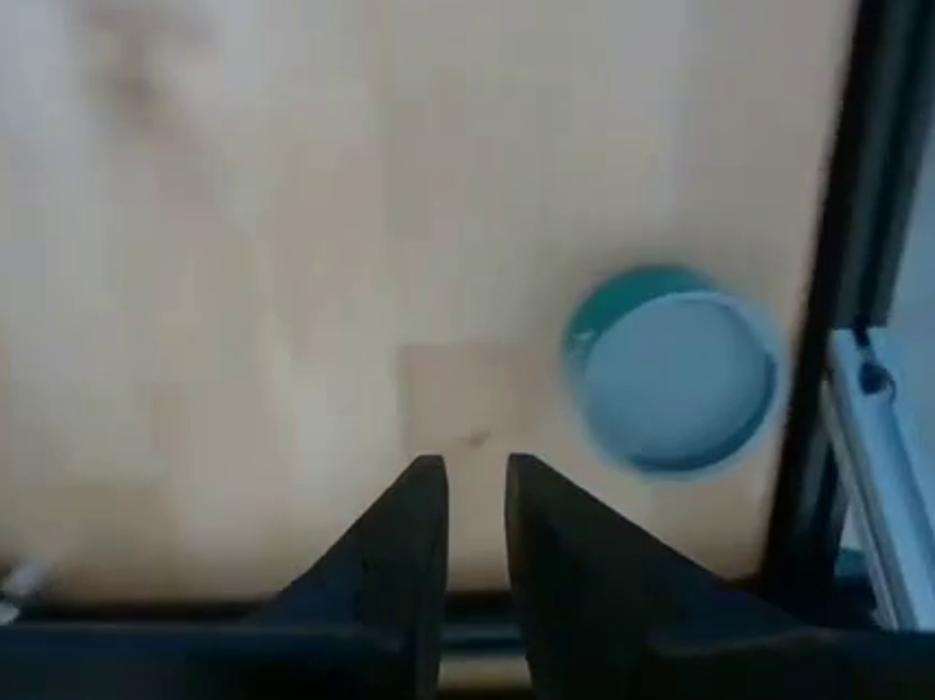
(1) What's the minimum gripper opening that fits around the teal can in cm? Round it.
Solution: The teal can: about 7 centimetres.
(2) Range to the teal can in cm? Round it.
Solution: 22 centimetres.
